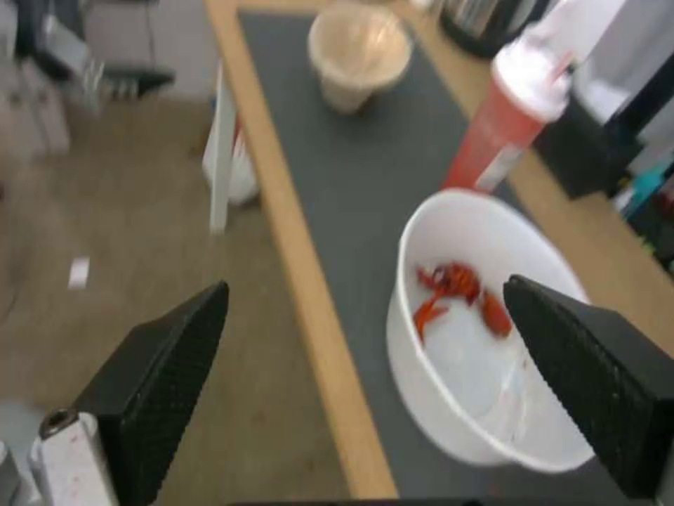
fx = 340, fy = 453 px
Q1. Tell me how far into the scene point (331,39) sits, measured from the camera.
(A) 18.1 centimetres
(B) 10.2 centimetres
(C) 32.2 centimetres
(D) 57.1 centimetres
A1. D

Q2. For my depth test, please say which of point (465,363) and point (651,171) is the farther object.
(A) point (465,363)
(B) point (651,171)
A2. B

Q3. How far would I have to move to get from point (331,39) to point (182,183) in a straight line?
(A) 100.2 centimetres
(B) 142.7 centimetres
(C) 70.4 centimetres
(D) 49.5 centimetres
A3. A

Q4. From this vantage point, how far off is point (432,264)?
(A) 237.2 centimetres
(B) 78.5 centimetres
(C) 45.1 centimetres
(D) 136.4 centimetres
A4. C

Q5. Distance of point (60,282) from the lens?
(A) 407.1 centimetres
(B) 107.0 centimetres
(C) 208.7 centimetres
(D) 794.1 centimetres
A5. B

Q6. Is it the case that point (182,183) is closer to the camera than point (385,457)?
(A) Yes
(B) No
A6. B

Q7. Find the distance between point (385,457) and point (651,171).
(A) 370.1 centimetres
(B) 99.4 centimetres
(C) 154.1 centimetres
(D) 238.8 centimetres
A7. B

